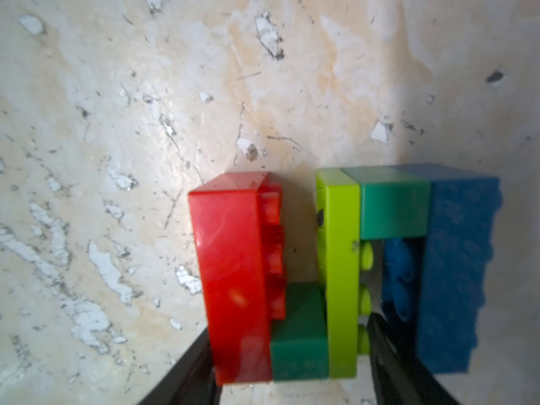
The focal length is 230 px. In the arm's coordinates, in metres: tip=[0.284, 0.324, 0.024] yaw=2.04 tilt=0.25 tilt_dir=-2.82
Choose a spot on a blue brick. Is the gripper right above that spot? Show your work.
Blue brick: pixel (455, 274)
Going straight down, the gripper lands at: (292, 326)
Error right in the image ≈ 0.046 m
Error up in the image ≈ 0.035 m
Image right, in the arm's axes = (cos(yaw), sin(yaw)) = (cos(2.04), sin(2.04)) = (-0.452, 0.892)
Image up, in the arm's axes = (-sin(yaw), cos(yaw)) = (-0.892, -0.452)
Move = error right * image right + error up * image up = 0.046 * (-0.452, 0.892) + 0.035 * (-0.892, -0.452) = (-0.052, 0.025) m
New position = tip + move = (0.284, 0.324) + (-0.052, 0.025) = (0.232, 0.349) m
Distance to move = sqrt((-0.052)^2 + 0.025^2) = 0.058 m
Lined up (within 0.02 m)? 0.058 >= 0.02, so no
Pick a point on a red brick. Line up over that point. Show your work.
Red brick: pixel (231, 280)
Going straight down, the gripper lands at: (292, 326)
Error right in the image ≈ -0.019 m
Error up in the image ≈ 0.033 m
Image right, in the arm's axes = (cos(yaw), sin(yaw)) = (cos(2.04), sin(2.04)) = (-0.452, 0.892)
Image up, in the arm's axes = (-sin(yaw), cos(yaw)) = (-0.892, -0.452)
Move = error right * image right + error up * image up = -0.019 * (-0.452, 0.892) + 0.033 * (-0.892, -0.452) = (-0.021, -0.032) m
New position = tip + move = (0.284, 0.324) + (-0.021, -0.032) = (0.263, 0.292) m
Distance to move = sqrt((-0.021)^2 + (-0.032)^2) = 0.038 m
Lined up before moving (within 0.02 m)? 0.038 >= 0.02, so no
